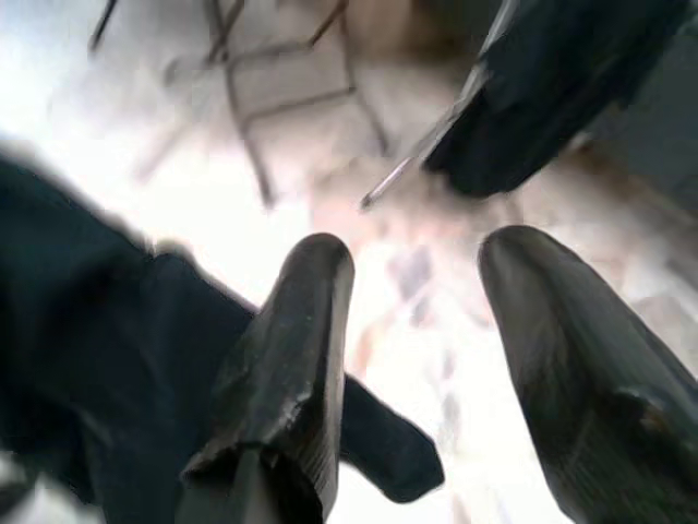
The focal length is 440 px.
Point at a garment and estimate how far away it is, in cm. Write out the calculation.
Location: (561, 328)
Edge pixels: (519, 402), (670, 352)
Apparent span = √((670 - 519)² + (402 - 352)²) = 159 px
Real span ≈ 2.3 cm
Distance = focal length × real span / apparent span = 440 × 2.3 / 159 = 6.4 cm
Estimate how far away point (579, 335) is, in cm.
6.2
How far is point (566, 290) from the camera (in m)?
0.068
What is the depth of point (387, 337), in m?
0.977
